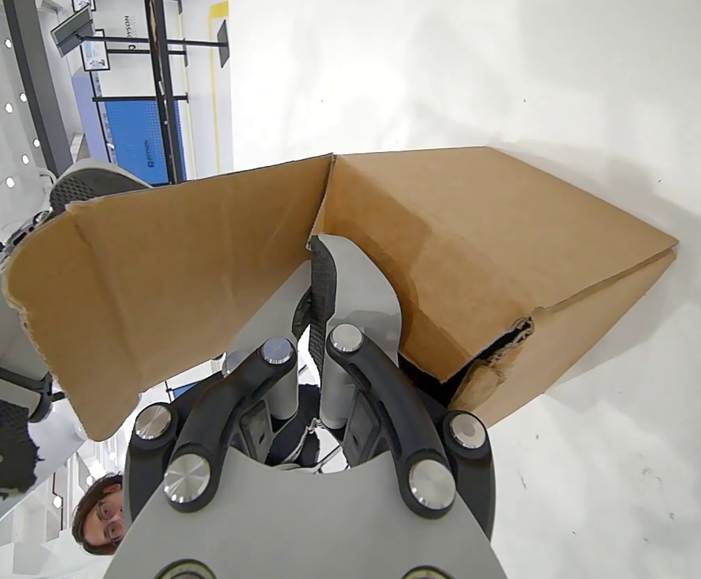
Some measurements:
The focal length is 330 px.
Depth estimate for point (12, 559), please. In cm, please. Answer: 287.2
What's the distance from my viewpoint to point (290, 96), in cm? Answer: 30.3
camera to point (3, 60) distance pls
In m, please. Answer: 3.626
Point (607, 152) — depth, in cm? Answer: 11.3
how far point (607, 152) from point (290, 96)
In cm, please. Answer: 27.8
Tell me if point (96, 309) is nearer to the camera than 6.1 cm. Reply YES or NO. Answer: NO.
